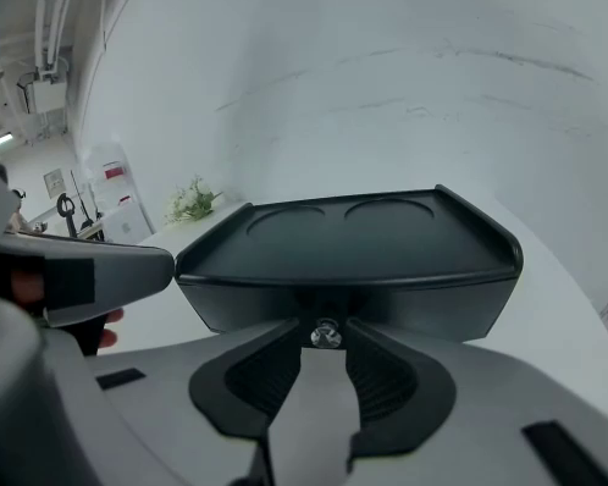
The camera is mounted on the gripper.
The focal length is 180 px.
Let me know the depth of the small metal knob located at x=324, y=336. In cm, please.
about 10.5 cm

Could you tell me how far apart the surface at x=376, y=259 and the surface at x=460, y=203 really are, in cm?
about 9.8 cm

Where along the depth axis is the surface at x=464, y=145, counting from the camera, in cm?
about 25.3 cm

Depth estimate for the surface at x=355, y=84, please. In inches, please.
about 11.3 in

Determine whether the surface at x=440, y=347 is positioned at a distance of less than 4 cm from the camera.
no

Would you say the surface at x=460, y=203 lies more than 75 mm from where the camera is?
yes

